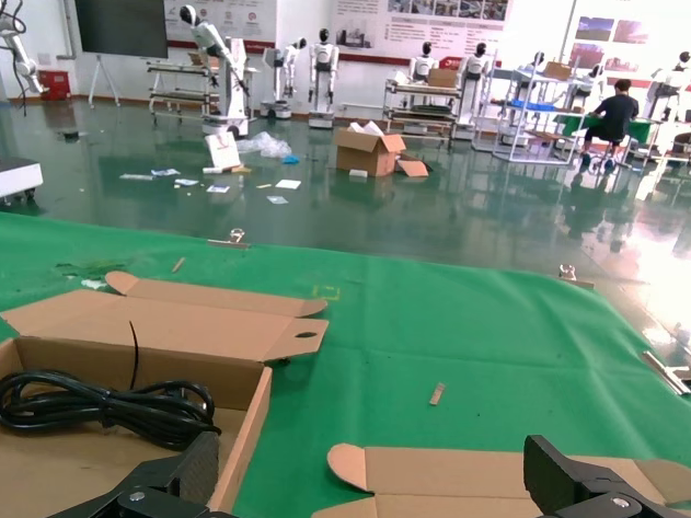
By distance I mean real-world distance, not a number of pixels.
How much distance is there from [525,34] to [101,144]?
511.3 centimetres

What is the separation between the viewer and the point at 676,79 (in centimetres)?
492.0

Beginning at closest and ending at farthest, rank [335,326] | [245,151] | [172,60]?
[335,326], [245,151], [172,60]

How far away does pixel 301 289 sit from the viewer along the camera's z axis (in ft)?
2.053

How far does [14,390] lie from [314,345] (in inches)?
10.45

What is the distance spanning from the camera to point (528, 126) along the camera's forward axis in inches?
209.04

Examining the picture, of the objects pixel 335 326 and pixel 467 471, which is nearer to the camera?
pixel 467 471

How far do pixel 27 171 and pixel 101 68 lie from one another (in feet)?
13.049

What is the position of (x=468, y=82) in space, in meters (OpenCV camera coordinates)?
(1.566, -2.252, 5.460)

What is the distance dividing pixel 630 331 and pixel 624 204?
172.24 inches

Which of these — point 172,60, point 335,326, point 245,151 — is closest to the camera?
point 335,326

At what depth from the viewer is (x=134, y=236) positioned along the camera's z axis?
0.743 meters

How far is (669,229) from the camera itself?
3686 mm

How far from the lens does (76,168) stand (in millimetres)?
3634

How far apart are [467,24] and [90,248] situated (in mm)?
5977

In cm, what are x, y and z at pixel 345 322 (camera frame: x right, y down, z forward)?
(0.0, 8.2, 55.7)

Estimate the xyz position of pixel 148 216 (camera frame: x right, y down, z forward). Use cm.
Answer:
(-131.9, -28.6, 286.4)

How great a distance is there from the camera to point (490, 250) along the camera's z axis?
2.924 meters

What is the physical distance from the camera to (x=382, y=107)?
602.8cm

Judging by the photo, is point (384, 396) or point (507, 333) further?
point (507, 333)

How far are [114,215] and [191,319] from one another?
2.706 m

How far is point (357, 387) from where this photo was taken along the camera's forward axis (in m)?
0.446

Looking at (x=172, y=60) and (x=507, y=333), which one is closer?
(x=507, y=333)
